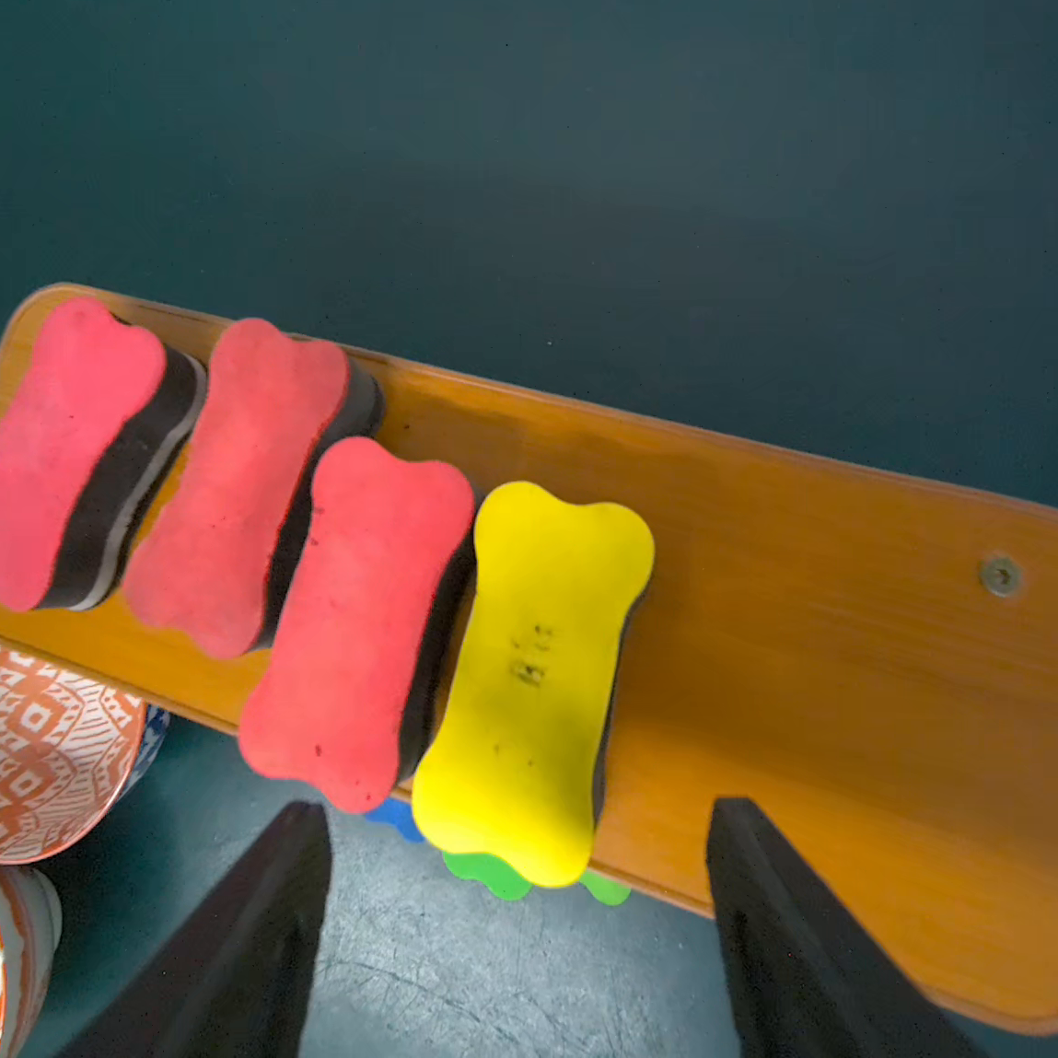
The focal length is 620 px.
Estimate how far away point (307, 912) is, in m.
0.088
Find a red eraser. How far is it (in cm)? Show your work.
Pixel: (339, 710)
Edge pixels: (285, 603), (442, 651)
Apparent size = sqrt((442 - 285)**2 + (651 - 603)**2) = 164 px
Physical size ~ 3.6 cm
Distance from the camera = focal length * physical size / apparent size = 620 * 3.6 / 164 = 13.6 cm
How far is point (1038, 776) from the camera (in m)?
0.127
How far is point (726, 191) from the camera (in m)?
0.313
